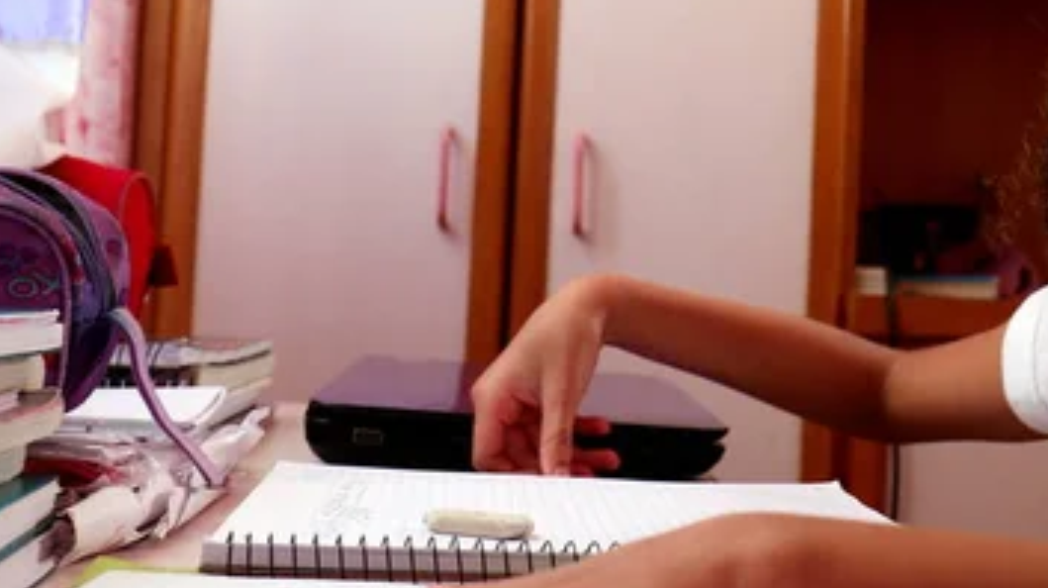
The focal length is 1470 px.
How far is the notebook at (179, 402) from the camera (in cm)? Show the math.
Edges: (64, 416), (255, 405)
True span ≈ 11.2 cm
Apparent span = √((255 − 64)² + (416 − 405)²) = 191 px
Depth = focal length × true span ÷ apparent span = 1470 × 11.2 ÷ 191 = 86.2 cm
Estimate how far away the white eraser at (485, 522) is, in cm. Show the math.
Edges: (424, 519), (533, 528)
True span ≈ 4.4 cm
Apparent span = √((533 − 424)² + (528 − 519)²) = 109 px
Depth = focal length × true span ÷ apparent span = 1470 × 4.4 ÷ 109 = 59.3 cm
